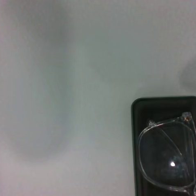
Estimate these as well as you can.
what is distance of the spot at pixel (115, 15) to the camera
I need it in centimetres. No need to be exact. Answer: 26 centimetres
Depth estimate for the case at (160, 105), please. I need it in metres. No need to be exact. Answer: 0.23 metres
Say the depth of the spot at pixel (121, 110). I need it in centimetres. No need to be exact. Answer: 25 centimetres
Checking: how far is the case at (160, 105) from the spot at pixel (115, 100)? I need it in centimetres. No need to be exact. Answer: 4 centimetres
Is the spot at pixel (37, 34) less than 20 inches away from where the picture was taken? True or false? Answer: true
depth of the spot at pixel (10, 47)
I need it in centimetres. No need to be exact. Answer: 26 centimetres
